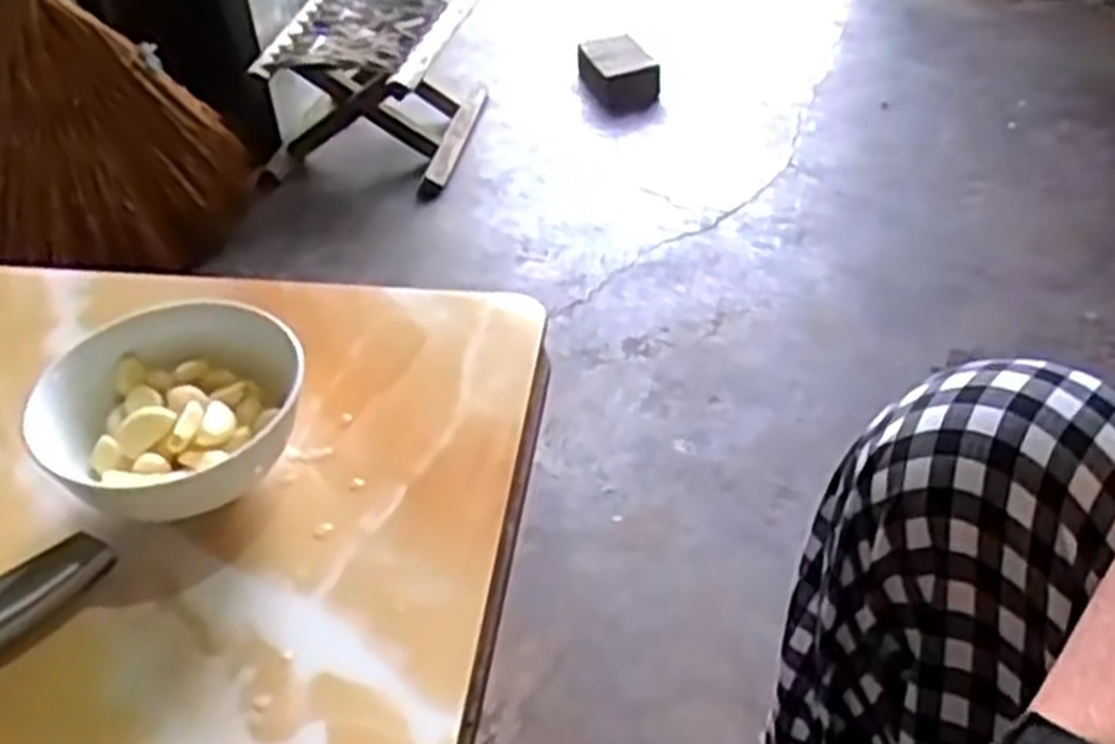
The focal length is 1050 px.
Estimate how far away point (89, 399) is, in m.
0.45
